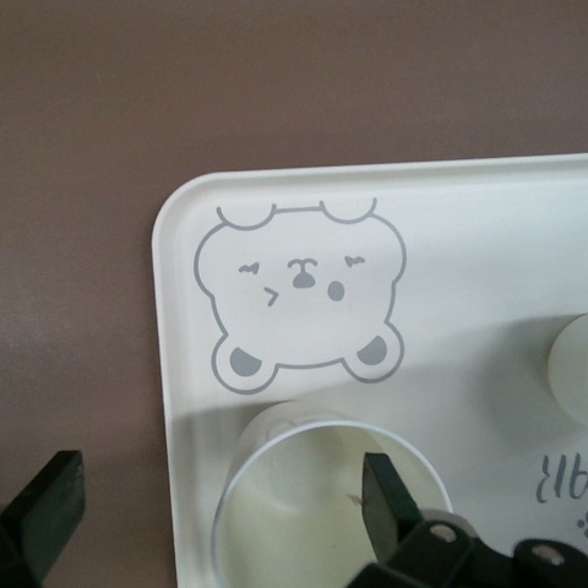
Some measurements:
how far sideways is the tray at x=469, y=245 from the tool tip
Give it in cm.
11.8 cm right to line up with the tray at x=469, y=245.

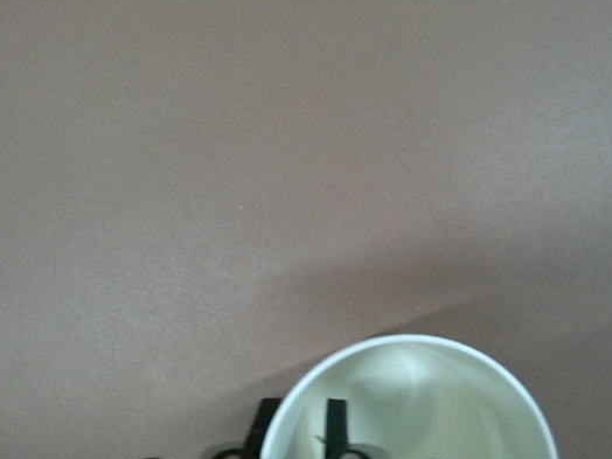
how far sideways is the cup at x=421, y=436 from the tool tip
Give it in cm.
4.6 cm right to line up with the cup at x=421, y=436.

